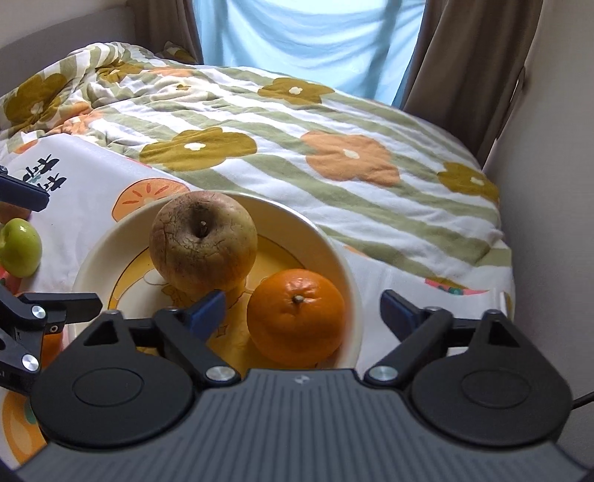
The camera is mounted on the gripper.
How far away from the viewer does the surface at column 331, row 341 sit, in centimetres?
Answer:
14.5
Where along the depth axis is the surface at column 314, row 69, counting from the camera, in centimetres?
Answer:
129.0
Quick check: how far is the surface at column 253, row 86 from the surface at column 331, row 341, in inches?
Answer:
42.7
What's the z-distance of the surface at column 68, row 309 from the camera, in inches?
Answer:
3.8
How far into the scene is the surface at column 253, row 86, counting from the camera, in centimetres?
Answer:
100.0
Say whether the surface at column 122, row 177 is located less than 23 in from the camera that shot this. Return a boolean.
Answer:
True
